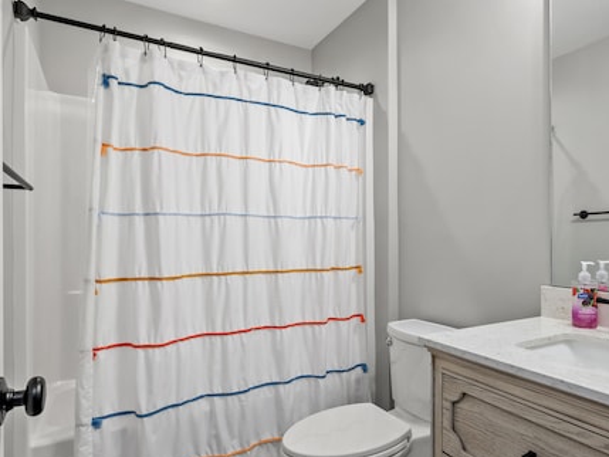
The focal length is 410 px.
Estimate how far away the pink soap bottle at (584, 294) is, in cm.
123.6
